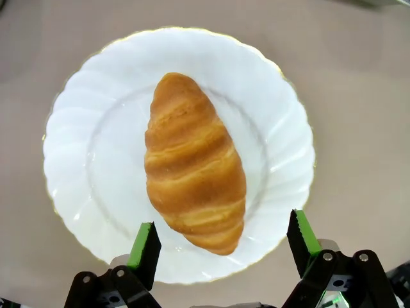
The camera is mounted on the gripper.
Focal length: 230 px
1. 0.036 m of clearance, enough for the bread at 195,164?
no
